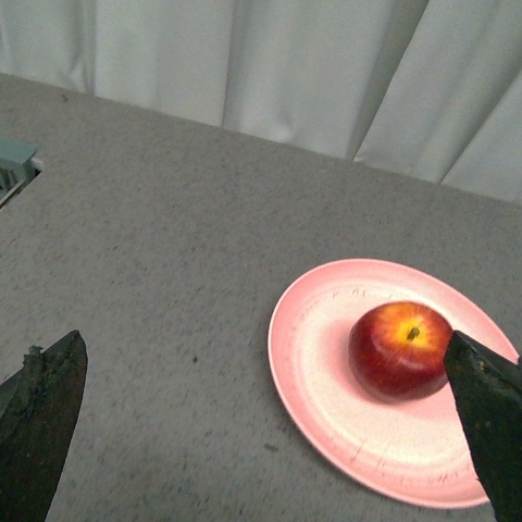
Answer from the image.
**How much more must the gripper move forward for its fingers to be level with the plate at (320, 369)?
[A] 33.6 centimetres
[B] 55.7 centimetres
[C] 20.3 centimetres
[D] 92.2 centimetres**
[C]

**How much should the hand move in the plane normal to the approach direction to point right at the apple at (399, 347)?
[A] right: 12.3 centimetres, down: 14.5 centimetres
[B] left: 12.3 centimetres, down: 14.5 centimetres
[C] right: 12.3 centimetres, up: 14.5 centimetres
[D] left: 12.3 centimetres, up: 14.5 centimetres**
[A]

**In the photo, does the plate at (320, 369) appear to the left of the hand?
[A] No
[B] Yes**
[A]

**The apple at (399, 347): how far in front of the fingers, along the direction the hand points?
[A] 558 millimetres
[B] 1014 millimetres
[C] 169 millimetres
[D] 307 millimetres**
[C]

